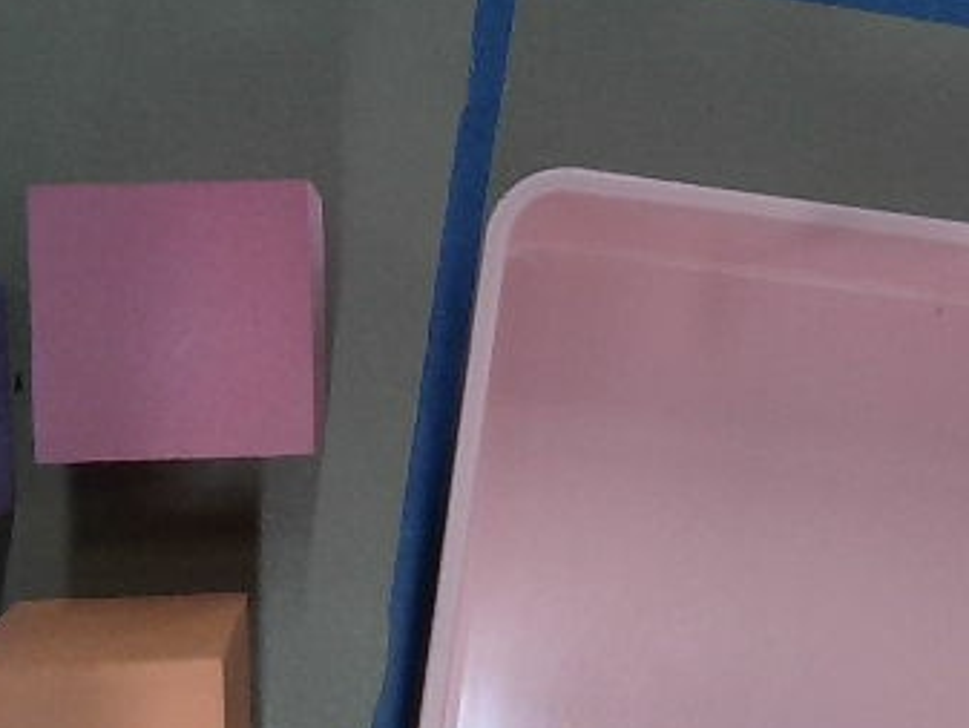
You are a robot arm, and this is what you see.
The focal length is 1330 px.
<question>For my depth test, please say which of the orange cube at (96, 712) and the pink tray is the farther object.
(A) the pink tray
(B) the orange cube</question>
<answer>A</answer>
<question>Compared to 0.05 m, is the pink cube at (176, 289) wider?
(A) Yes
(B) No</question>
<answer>A</answer>
